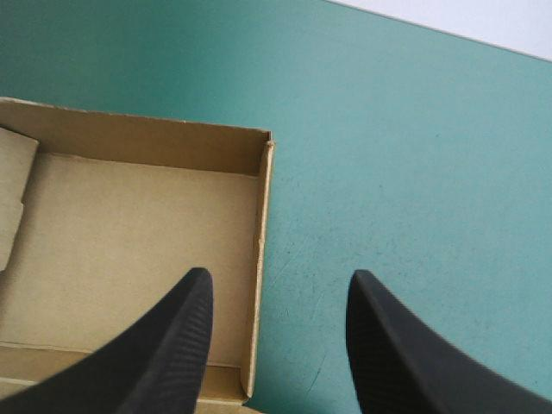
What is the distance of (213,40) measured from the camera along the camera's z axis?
46.9cm

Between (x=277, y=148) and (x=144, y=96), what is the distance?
5.84 inches

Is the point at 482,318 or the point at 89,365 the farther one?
the point at 482,318

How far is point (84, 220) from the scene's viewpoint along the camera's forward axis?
1.306 feet

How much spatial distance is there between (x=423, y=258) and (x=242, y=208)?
0.588 feet

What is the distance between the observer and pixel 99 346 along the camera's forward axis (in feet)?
1.195

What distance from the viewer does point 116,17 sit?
471mm

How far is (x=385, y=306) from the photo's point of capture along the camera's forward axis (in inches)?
3.81

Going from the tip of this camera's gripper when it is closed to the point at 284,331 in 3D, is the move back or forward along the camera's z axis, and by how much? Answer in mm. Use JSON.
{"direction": "forward", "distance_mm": 258}

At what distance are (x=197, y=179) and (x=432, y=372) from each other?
36.3cm

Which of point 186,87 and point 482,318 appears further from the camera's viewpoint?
point 186,87

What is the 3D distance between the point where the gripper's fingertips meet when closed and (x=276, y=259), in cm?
28.0

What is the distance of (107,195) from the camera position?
407 millimetres

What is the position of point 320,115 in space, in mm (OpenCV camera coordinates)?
(48, -76, 450)

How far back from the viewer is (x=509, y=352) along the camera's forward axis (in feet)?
1.266

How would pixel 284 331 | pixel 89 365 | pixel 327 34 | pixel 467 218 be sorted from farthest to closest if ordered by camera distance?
pixel 327 34 → pixel 467 218 → pixel 284 331 → pixel 89 365

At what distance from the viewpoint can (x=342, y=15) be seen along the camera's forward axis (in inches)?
19.30

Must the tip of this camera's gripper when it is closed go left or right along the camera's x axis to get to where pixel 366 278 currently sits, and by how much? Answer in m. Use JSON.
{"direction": "right", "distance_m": 0.023}

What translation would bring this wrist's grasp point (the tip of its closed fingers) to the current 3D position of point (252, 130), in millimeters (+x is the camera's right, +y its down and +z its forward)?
(-19, -77, 213)

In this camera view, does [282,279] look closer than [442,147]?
Yes

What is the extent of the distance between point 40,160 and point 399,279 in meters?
0.360

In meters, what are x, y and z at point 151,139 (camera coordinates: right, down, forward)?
(-0.105, -0.041, 0.365)

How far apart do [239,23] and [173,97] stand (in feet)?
0.380

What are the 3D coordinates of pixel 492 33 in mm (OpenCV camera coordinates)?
(249, -176, 492)

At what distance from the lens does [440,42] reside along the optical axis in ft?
1.595

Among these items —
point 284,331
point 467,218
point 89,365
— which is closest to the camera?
point 89,365

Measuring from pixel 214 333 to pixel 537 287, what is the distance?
30.5 cm
